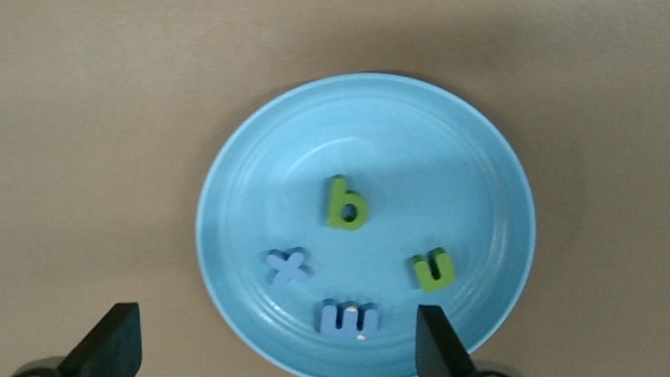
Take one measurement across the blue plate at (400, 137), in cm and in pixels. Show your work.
Actual size ≈ 19.9 cm
Edge pixels: (214, 304), (515, 154)
Size in pixels = sqrt((515 - 214)^2 + (304 - 154)^2) = 336 px
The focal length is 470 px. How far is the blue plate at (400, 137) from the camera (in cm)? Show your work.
Distance from the camera = focal length * actual size / size in pixels = 470 * 19.9 / 336 = 27.8 cm
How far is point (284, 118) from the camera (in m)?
0.278
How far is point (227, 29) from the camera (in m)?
0.279
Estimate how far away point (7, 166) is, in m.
0.304
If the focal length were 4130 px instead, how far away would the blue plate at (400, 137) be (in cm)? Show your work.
Distance from the camera = focal length * actual size / size in pixels = 4130 * 19.9 / 336 = 244.6 cm
